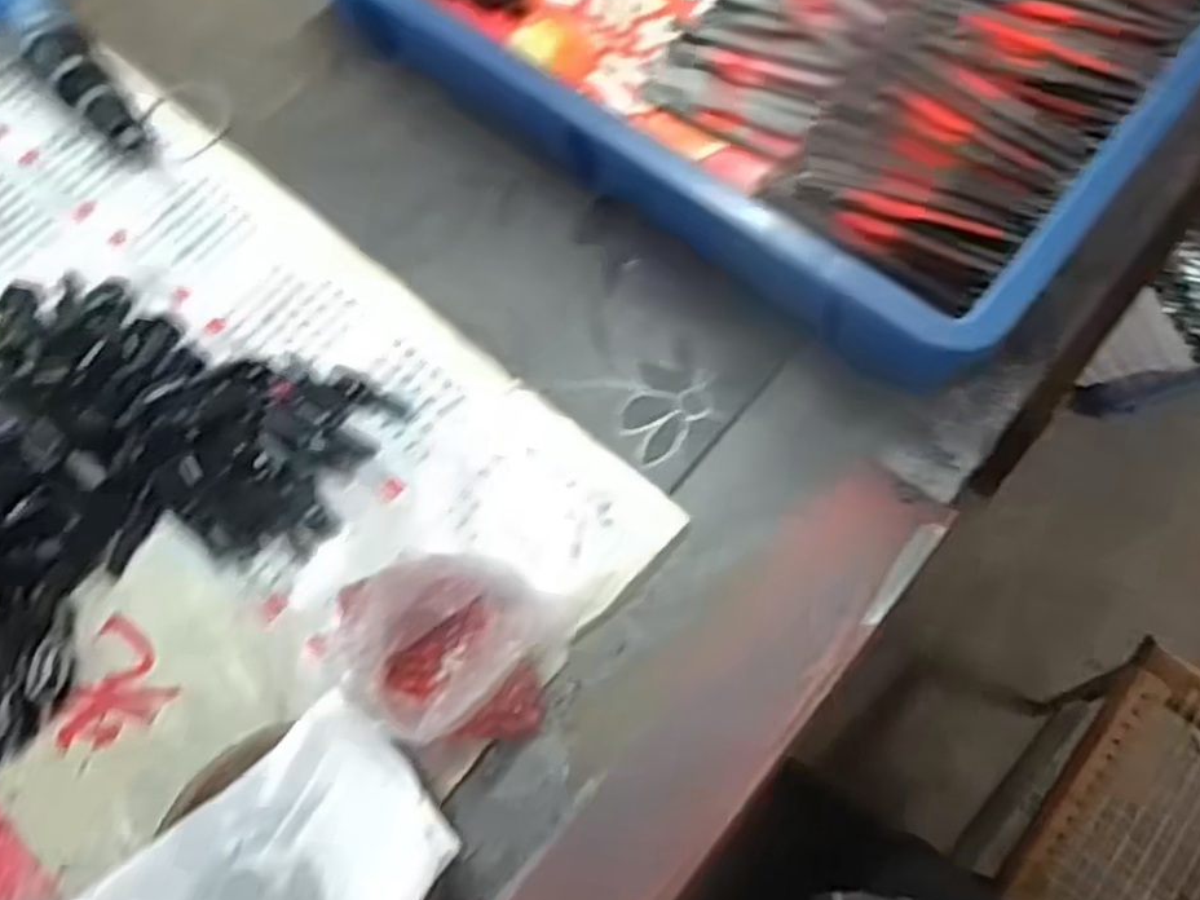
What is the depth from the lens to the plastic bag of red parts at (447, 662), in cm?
38.3
